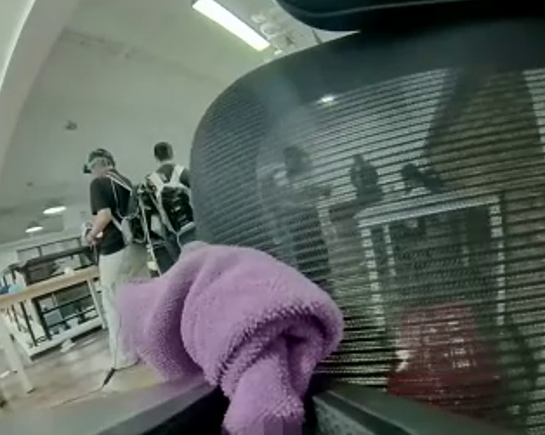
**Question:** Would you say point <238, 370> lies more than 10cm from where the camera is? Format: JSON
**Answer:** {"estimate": false}

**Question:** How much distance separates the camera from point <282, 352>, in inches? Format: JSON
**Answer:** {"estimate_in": 3.0}

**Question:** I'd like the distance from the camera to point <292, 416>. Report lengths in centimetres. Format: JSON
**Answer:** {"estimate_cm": 6.6}

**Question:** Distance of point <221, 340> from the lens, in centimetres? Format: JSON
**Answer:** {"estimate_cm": 7.9}

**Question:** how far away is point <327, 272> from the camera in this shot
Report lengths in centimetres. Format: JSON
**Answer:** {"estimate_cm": 13.2}

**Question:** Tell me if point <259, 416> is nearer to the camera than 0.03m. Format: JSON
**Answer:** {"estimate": false}

